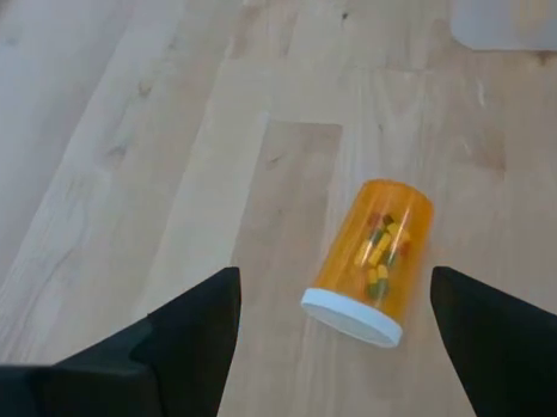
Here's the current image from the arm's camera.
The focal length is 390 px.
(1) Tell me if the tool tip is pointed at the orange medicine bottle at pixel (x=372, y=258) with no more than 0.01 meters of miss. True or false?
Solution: false
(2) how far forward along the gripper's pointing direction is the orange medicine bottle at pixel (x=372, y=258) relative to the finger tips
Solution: Still 5.7 centimeters.
